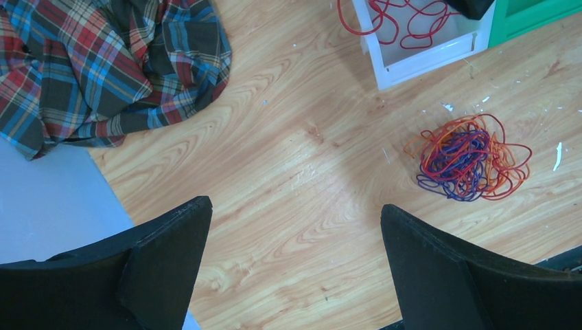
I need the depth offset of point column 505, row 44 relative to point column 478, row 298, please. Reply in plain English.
Estimated 271 millimeters.
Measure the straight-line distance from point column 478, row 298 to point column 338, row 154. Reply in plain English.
331 millimeters or so.
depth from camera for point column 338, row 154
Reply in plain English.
That's 395 millimeters.
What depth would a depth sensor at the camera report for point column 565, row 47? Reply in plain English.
Estimated at 328 millimeters.
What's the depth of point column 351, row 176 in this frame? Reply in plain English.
Maybe 396 millimeters.
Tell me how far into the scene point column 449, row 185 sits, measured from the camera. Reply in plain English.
The camera is 357 millimeters from point column 449, row 185.
